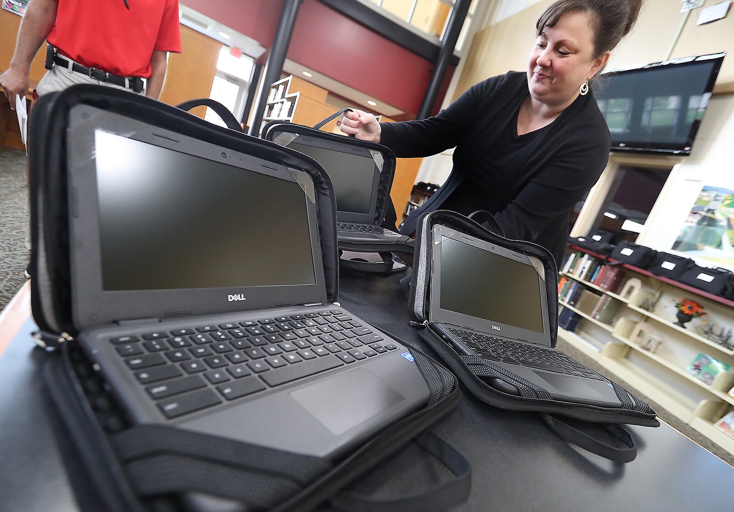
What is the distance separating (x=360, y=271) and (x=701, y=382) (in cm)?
295

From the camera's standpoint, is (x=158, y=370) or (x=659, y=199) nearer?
(x=158, y=370)

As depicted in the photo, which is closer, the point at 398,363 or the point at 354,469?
the point at 354,469

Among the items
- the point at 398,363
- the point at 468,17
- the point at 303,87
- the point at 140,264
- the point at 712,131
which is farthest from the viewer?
the point at 468,17

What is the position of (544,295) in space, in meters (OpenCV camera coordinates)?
(0.40, 0.09, 0.82)

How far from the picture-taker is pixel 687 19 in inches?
125

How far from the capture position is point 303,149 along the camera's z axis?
0.98 metres

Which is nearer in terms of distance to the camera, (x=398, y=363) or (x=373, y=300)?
(x=398, y=363)

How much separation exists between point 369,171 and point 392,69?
17.4ft

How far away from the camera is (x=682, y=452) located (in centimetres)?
55

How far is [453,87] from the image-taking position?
6398 mm

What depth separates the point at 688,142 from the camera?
2789 mm

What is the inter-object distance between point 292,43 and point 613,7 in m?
4.91

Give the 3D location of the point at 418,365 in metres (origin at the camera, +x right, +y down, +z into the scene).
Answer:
(0.07, 0.14, 0.47)

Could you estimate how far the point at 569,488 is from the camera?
0.40m

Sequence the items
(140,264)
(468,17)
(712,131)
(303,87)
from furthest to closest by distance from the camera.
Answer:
(468,17)
(303,87)
(712,131)
(140,264)

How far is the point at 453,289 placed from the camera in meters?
0.67

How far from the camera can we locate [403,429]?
35 cm

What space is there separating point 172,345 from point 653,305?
12.3ft

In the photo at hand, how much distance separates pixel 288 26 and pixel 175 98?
169 cm

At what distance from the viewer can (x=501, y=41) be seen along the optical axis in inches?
218

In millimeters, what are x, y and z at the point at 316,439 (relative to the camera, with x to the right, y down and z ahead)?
(-40, 145, 287)

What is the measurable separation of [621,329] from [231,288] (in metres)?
3.61
